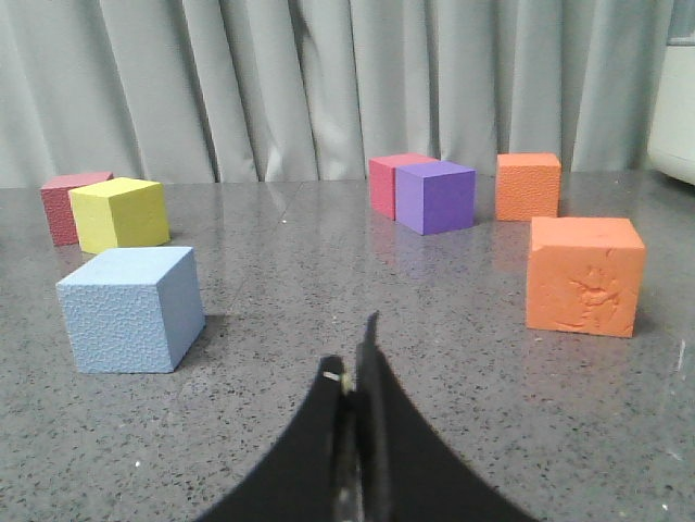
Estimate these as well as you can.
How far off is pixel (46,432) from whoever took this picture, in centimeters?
Depth: 28 cm.
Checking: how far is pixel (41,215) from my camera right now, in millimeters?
The depth is 660 mm.
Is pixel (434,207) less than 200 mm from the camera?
nope
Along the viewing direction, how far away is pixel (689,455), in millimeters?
Somewhere near 238 mm.
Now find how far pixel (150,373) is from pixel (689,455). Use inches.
About 11 in.
